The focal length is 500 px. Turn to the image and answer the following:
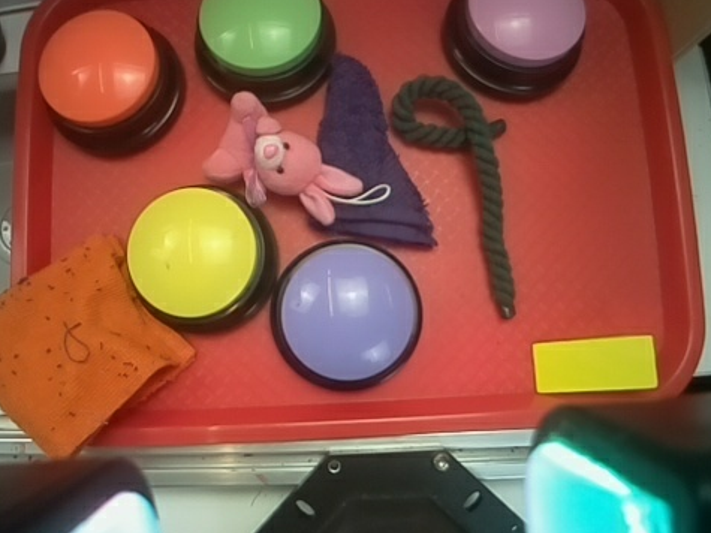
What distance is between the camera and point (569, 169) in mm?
314

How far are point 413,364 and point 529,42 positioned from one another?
20.0 centimetres

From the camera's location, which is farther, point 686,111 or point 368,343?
point 686,111

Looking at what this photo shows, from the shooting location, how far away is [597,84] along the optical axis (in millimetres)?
324

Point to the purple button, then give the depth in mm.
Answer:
[526, 11], 292 mm

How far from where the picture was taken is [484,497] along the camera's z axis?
0.885ft

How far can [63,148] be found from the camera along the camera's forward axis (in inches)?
11.99

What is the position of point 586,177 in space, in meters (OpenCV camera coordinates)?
(0.145, -0.057, 0.314)

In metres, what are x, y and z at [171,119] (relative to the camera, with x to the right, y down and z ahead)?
(-0.113, -0.091, 0.305)

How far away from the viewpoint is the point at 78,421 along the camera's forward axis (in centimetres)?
24.9

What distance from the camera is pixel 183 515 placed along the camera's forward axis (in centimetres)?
27.5

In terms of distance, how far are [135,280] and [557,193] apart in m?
0.256

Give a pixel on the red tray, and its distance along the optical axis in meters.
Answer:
(608, 123), 0.321 meters

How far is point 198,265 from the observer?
263mm

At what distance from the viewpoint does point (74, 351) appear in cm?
25.8

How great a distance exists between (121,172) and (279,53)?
0.120m

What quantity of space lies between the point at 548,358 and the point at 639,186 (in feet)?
0.417
